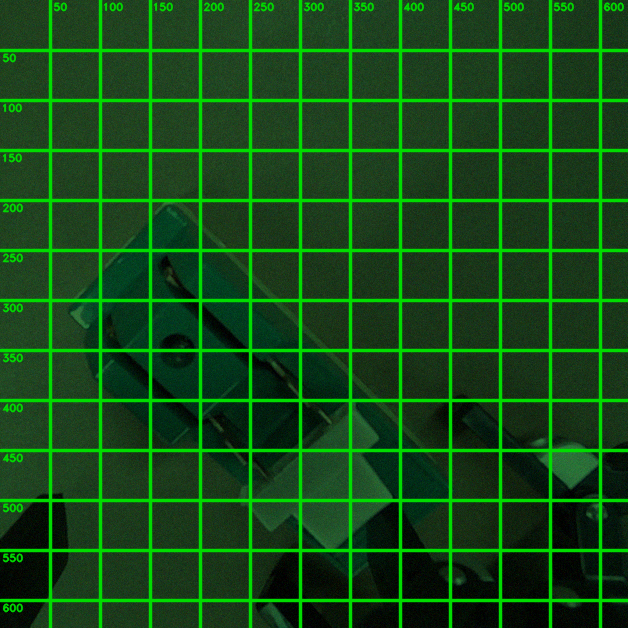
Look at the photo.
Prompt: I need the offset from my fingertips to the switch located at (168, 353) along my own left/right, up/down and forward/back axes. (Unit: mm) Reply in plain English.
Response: Your fingertips get to the switch located at (168, 353) if you move the hand 9 millimeters to the left, 55 millimeters up and 34 millimeters back.

